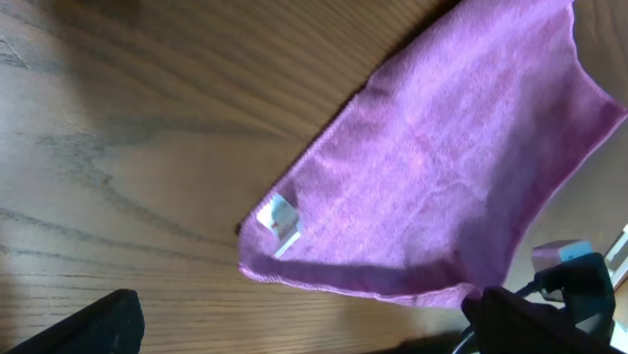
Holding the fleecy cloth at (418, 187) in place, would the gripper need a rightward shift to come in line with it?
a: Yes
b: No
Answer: a
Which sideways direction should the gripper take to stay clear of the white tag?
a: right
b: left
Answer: a
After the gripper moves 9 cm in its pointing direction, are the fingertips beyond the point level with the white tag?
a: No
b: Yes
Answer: a
